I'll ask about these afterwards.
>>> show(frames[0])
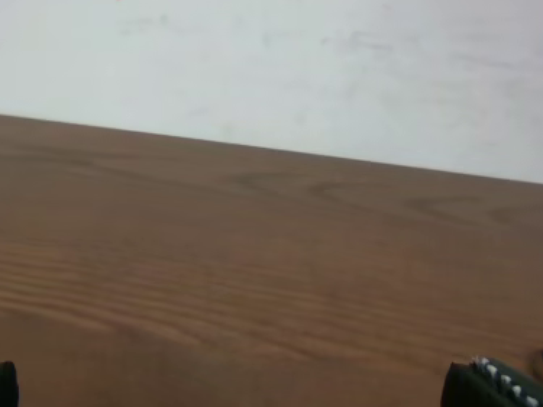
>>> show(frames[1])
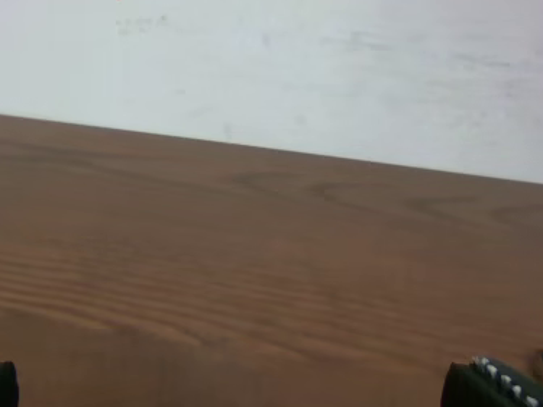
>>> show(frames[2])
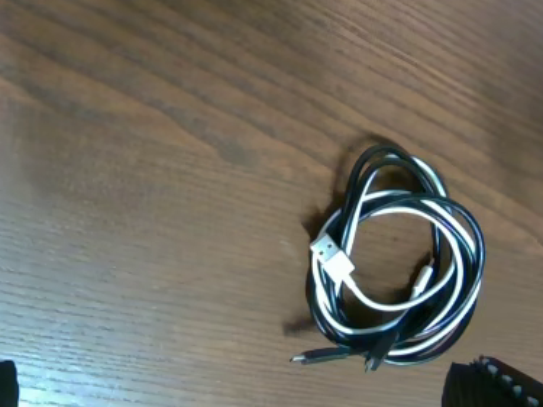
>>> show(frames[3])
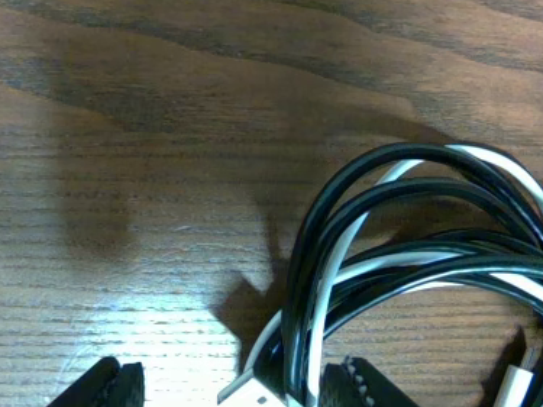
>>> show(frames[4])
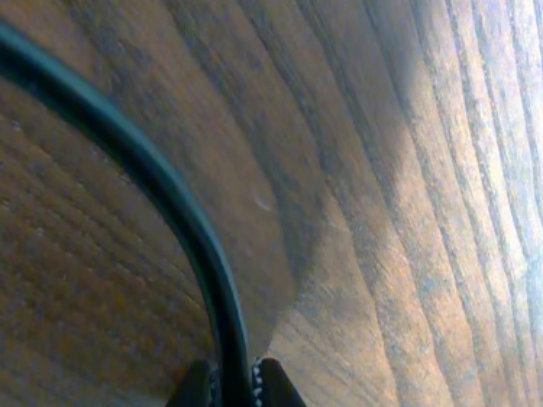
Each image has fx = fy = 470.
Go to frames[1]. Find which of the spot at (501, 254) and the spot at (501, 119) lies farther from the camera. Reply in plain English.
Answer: Given the spot at (501, 254) and the spot at (501, 119), the farther one from the lens is the spot at (501, 119).
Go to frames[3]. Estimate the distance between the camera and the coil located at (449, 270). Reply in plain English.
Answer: The depth of the coil located at (449, 270) is 4.8 inches.
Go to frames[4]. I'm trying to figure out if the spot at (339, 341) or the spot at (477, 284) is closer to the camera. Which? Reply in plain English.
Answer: Of the spot at (339, 341) and the spot at (477, 284), the one in front from the camera's view is the spot at (339, 341).
